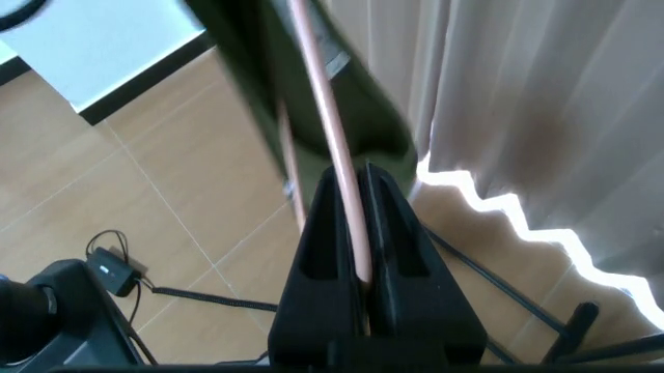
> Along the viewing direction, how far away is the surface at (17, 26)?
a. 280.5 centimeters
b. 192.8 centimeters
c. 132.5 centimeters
c
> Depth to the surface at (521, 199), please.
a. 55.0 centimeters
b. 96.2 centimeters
b
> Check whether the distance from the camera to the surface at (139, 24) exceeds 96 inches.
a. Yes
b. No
b
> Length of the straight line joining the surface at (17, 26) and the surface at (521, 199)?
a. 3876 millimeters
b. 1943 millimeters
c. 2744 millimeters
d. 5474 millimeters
b
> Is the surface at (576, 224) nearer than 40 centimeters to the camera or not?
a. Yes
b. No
b
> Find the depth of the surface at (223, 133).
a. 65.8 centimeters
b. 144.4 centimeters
b
